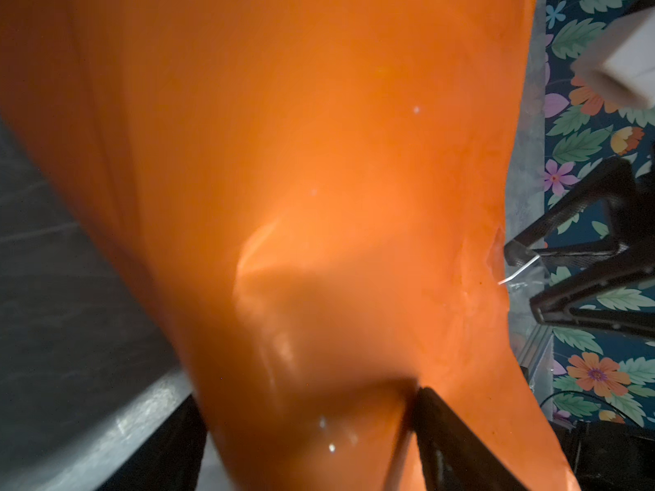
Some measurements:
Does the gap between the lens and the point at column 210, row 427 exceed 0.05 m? Yes
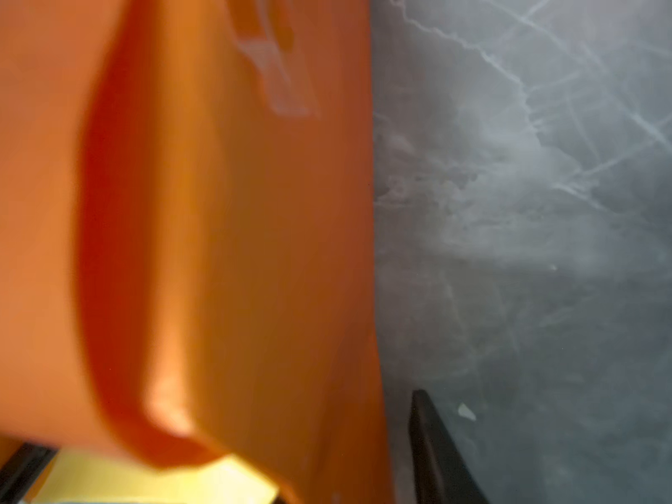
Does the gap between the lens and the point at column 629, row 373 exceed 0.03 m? Yes
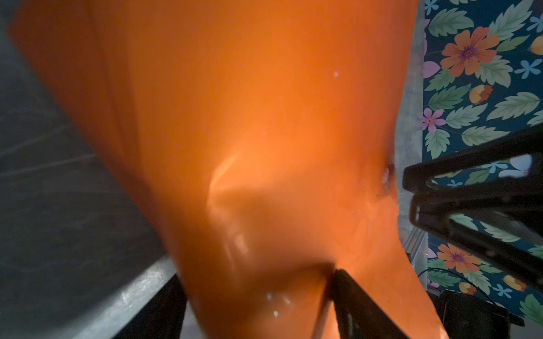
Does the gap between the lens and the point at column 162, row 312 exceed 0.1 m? No
